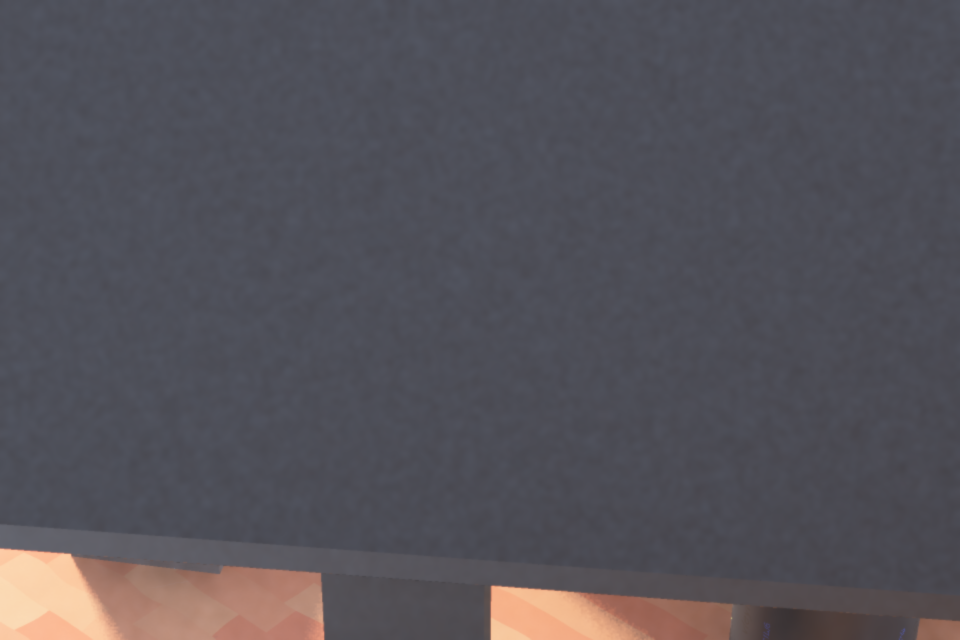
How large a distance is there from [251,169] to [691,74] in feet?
0.422

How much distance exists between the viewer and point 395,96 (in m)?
0.546

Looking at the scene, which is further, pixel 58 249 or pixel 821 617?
pixel 821 617

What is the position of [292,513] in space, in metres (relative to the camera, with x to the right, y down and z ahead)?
(-0.060, 0.062, 0.633)

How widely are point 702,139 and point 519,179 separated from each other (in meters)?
0.053

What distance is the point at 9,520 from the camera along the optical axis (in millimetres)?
647

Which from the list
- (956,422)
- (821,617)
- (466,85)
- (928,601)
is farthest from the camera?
(821,617)

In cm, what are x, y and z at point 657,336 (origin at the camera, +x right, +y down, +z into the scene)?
(5.2, 0.5, 58.0)

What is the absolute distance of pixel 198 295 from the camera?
590 mm

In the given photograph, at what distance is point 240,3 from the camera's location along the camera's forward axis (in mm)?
536

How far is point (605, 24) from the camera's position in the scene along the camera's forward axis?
20.77 inches

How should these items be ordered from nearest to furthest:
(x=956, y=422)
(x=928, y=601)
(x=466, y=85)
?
(x=466, y=85) → (x=956, y=422) → (x=928, y=601)

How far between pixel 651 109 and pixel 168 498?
21.0 cm

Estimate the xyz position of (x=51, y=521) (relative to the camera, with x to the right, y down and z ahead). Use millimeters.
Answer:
(-140, 66, 645)

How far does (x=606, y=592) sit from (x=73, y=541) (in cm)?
17.6

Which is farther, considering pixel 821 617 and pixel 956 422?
pixel 821 617

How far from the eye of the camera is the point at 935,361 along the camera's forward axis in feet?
1.886

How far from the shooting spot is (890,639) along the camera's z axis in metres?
0.754

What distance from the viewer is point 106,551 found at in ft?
2.135

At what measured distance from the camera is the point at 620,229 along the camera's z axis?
56.2cm

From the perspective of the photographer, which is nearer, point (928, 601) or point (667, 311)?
point (667, 311)

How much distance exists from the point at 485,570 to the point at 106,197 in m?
0.173

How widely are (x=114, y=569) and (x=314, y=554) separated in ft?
0.796
